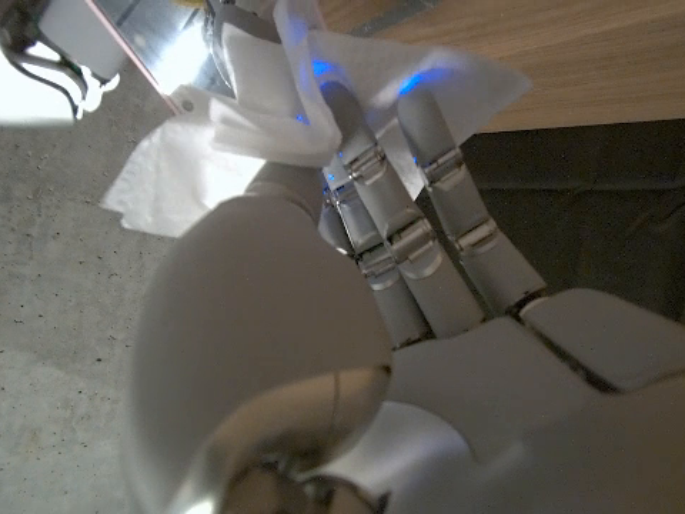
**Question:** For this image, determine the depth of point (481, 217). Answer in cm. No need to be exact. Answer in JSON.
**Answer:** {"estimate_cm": 10}

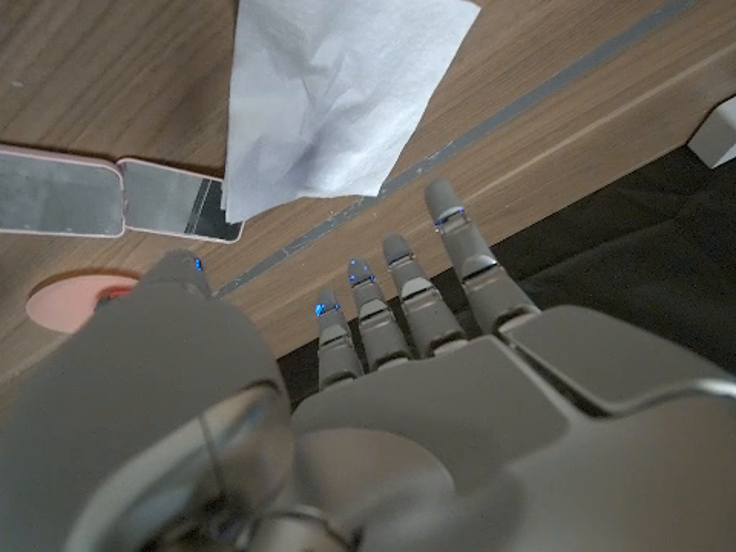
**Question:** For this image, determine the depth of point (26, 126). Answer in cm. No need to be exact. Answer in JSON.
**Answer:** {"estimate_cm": 16}

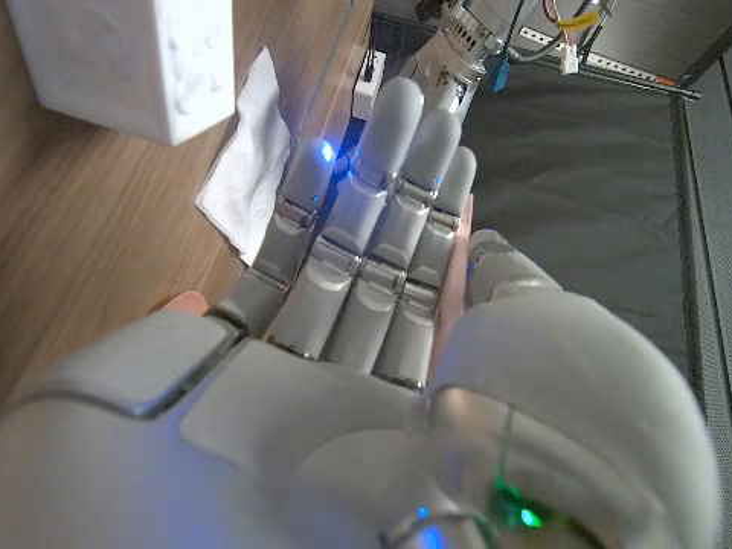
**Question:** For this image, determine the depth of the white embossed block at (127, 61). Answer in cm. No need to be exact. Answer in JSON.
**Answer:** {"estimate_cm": 12}

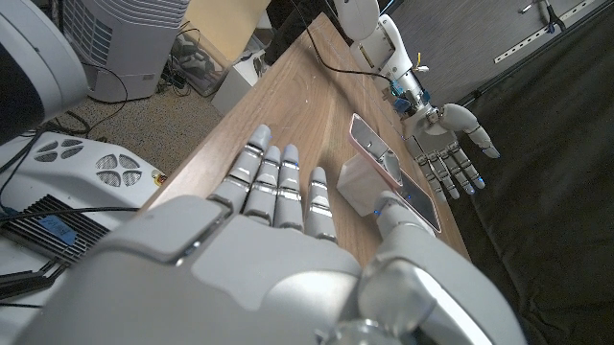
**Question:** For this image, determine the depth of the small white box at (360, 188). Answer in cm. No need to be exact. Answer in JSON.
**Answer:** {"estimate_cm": 25}

